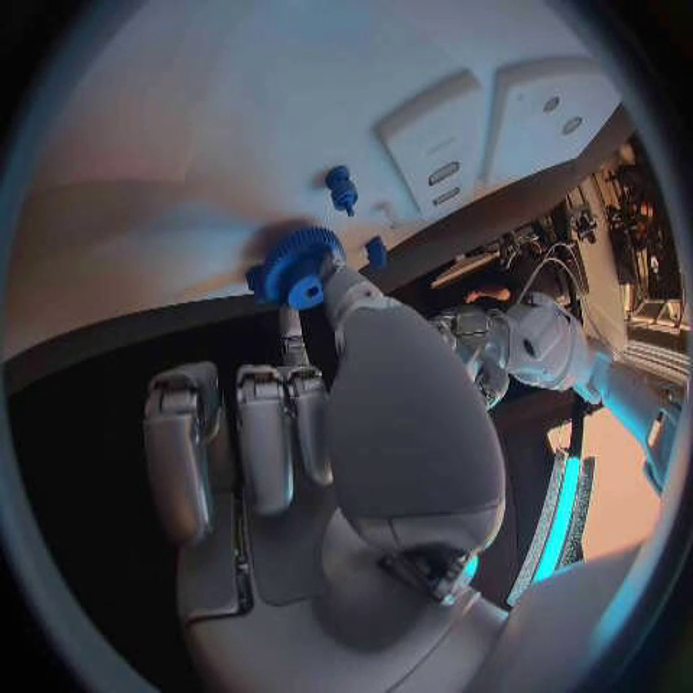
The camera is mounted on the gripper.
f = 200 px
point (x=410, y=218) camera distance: 17.0cm
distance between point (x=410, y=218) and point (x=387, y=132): 11.8cm
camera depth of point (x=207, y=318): 19.4cm
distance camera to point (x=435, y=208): 14.7cm
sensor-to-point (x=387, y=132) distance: 6.5cm
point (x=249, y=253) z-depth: 12.1cm
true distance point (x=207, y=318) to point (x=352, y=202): 19.6cm
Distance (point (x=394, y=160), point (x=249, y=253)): 10.4cm
